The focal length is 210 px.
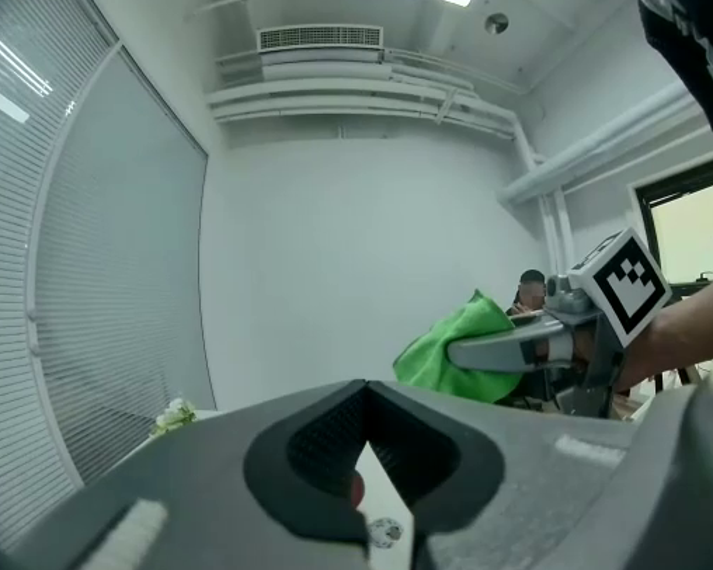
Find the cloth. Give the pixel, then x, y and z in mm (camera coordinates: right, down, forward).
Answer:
[473,320], at (104, 33, 173)

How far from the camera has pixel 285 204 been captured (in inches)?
63.22

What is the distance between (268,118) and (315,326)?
79.94 inches

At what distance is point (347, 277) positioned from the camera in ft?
5.309

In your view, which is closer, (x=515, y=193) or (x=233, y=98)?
(x=233, y=98)

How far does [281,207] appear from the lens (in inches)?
62.92

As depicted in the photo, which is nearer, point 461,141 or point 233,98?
point 233,98

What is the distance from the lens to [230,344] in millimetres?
1414

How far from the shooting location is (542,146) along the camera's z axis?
1380 millimetres

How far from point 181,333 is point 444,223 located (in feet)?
6.975

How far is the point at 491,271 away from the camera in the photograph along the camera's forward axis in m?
1.759

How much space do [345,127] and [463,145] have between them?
1264 mm

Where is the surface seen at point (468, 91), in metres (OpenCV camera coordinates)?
(0.989, -1.715, 1.323)

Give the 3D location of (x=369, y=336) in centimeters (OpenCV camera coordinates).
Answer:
(10.2, 39.7, 160.6)

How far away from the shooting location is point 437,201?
1757mm

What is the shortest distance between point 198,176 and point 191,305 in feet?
3.023

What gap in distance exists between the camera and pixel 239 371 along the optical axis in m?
1.411
